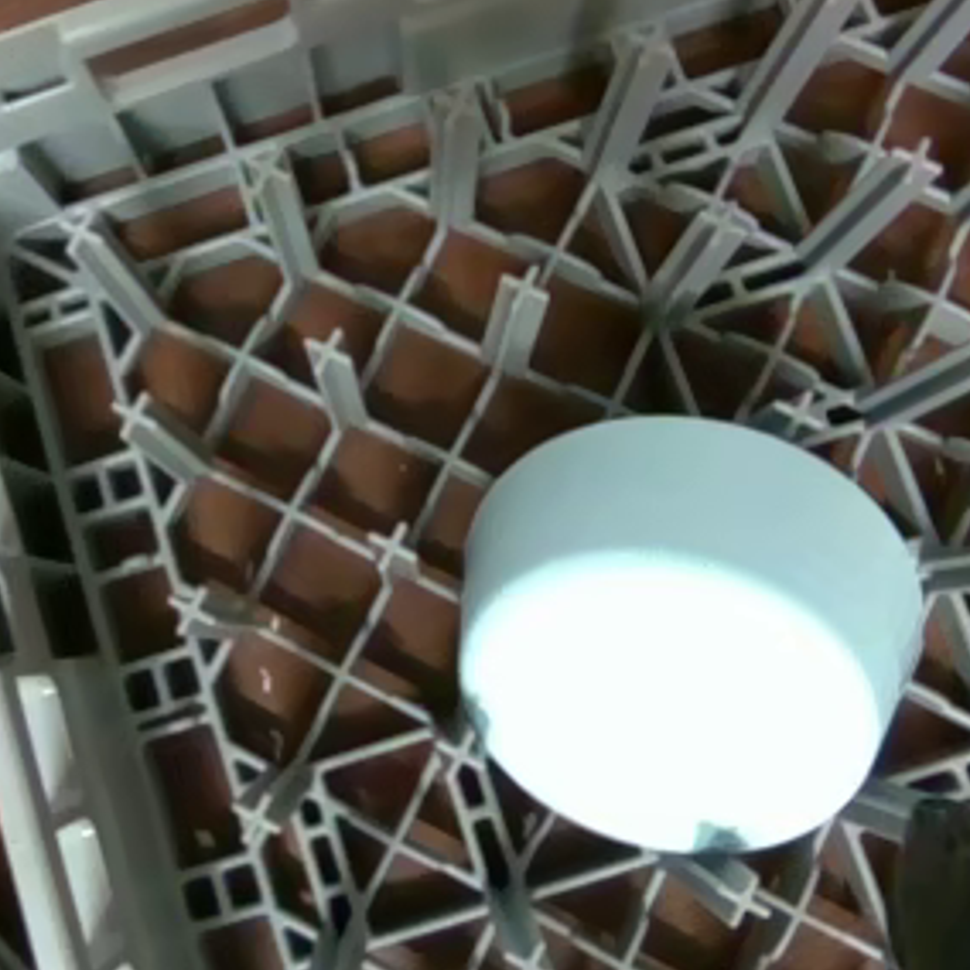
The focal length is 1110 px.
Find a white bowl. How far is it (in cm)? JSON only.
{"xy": [691, 606], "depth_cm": 24.6}
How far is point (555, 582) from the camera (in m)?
0.260
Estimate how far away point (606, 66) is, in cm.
37.8
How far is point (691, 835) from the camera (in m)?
0.281
